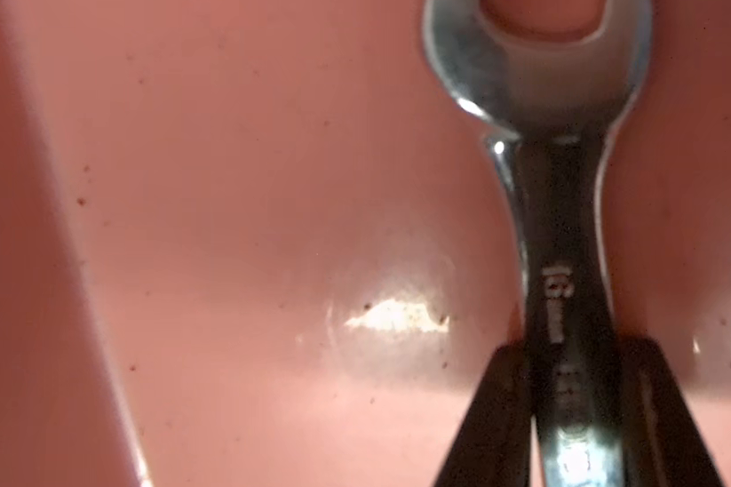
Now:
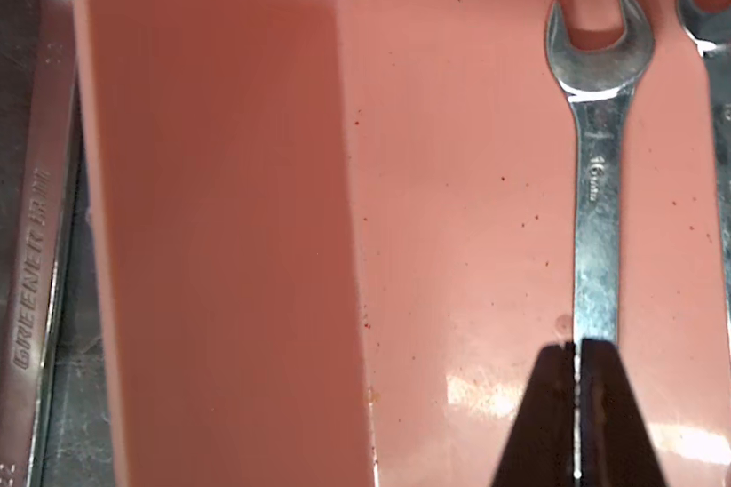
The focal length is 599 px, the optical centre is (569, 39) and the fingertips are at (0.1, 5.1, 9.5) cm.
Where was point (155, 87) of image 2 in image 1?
out of view
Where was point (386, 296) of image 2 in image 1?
out of view
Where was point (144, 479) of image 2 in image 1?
out of view
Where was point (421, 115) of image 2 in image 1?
[201, 182]
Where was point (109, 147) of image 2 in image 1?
out of view
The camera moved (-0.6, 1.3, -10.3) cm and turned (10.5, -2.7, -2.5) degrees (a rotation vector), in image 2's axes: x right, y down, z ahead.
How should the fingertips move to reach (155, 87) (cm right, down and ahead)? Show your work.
In image 1: out of view, so can't triangulate
Depth ≈ 13.5 cm
Right of the camera = (x - centre x) · depth / focal length = (155 - 569) · 13.5 / 599 = -9.3 cm
Down from the camera = (y - centre y) · depth / focal length = (87 - 39) · 13.5 / 599 = 1.1 cm
From the fingertips = (right, down, depth) - fingertips = (-9.3, 1.1, 13.5) - (0.1, 5.1, 9.5) = (-9.4, -4.0, 4.0) cm
Is that point where the fingertips would close? no
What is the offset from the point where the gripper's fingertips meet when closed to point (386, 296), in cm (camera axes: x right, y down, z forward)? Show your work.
In image 1: out of view, so can't triangulate
Depth ≈ 19.7 cm
Right of the camera ≈ -6.0 cm
Down from the camera ≈ 7.9 cm
From the fingertips = (right, down, depth) - fingertips = (-6.0, 7.9, 19.7) - (0.1, 5.1, 9.5) = (-6.1, 2.8, 10.2) cm
Is that point where the fingertips would close? no
